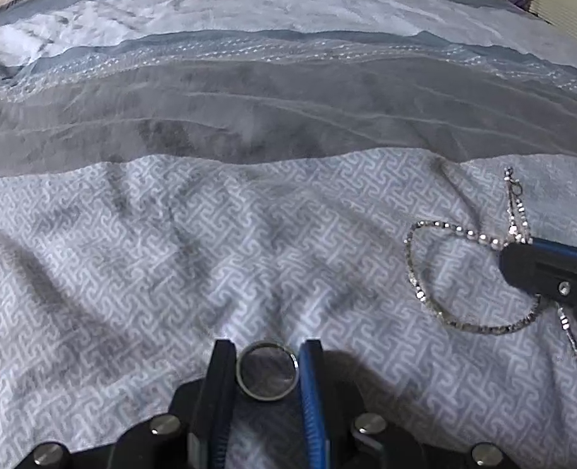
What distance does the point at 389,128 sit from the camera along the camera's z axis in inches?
8.64

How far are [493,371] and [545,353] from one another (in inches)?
1.09

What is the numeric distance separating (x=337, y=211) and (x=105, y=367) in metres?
0.113

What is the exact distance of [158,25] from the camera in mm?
389

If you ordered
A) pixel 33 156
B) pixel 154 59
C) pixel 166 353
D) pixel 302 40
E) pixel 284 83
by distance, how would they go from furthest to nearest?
pixel 302 40, pixel 154 59, pixel 284 83, pixel 33 156, pixel 166 353

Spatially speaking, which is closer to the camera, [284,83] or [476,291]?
[476,291]

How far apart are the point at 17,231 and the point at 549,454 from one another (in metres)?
0.238

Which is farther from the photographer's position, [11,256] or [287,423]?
[11,256]

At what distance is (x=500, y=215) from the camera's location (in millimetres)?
174

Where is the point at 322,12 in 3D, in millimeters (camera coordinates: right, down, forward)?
(46, -280, 432)

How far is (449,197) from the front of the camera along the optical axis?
17.9cm

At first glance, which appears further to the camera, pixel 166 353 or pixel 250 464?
pixel 166 353

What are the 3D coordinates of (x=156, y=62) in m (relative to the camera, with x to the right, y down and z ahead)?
(-0.108, -0.145, 0.288)

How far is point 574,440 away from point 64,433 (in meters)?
0.176

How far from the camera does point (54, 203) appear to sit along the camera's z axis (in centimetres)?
16.1

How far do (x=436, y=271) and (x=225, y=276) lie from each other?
0.084 meters

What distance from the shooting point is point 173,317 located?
0.418 ft

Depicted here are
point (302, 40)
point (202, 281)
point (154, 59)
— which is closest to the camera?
point (202, 281)

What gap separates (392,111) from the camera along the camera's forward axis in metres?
0.236

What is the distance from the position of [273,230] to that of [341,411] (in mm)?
88

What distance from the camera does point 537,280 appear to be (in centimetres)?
12.5

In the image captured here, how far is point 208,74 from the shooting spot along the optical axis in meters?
0.265

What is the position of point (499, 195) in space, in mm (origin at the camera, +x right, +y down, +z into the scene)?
(113, -22, 184)
